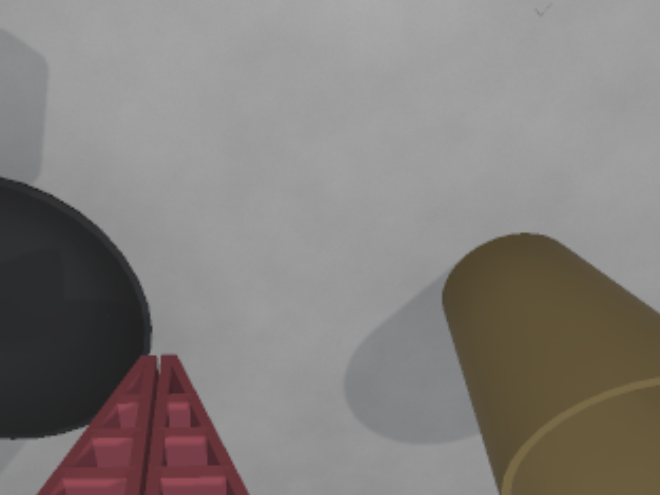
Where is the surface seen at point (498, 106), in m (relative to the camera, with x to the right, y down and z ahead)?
(0.060, -0.052, 0.247)

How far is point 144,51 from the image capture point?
0.692ft

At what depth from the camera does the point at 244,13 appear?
21.1 cm

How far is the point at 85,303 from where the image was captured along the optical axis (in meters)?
0.256

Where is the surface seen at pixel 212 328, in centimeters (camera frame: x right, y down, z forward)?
(-5.6, 3.9, 27.9)

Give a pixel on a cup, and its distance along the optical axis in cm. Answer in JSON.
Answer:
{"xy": [618, 449], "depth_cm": 25.4}

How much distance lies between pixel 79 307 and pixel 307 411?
0.130 m

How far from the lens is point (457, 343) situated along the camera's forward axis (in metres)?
0.260

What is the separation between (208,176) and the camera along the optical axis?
0.240 m

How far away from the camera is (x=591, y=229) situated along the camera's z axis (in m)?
0.283

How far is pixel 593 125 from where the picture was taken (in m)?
0.258

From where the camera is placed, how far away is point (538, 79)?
24.4cm
